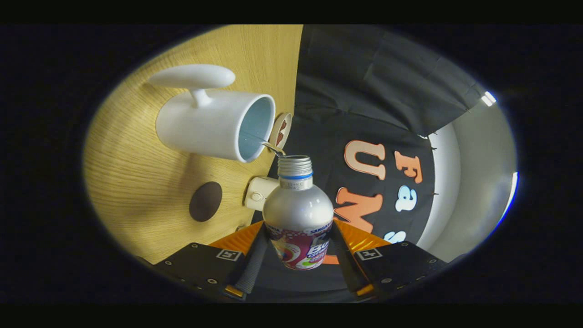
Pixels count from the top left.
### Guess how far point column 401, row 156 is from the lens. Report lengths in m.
Its depth is about 0.804m.

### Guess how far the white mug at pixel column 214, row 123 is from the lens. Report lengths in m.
Its depth is about 0.089m.

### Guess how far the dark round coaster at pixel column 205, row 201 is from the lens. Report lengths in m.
Its depth is about 0.250m.

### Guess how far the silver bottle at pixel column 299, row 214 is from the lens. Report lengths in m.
Its depth is about 0.107m.

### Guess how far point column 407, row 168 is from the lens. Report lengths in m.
Its depth is about 0.791m.

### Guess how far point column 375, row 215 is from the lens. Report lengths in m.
Its depth is about 0.751m.

